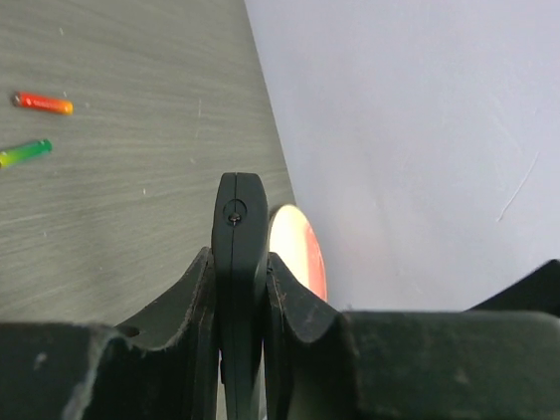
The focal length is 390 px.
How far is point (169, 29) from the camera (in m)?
0.469
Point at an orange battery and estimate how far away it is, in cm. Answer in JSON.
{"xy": [26, 101], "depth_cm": 27.5}
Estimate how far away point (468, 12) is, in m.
0.582
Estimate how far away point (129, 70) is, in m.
0.390
